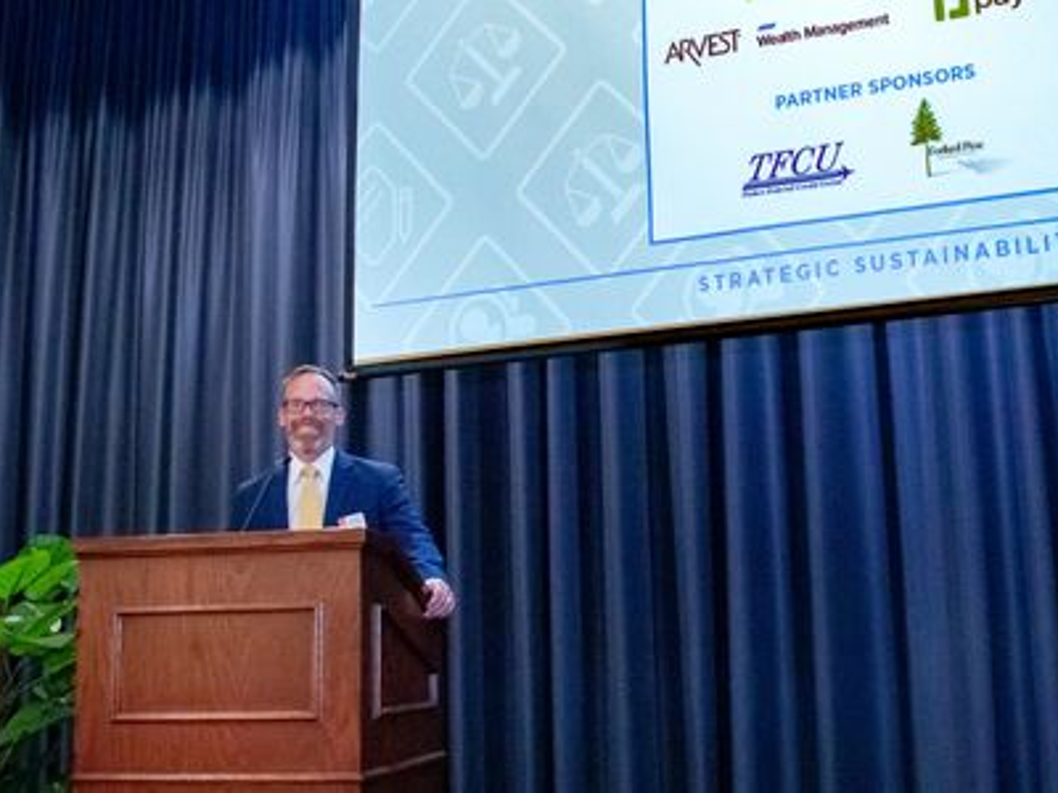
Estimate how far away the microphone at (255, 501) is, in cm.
275.7
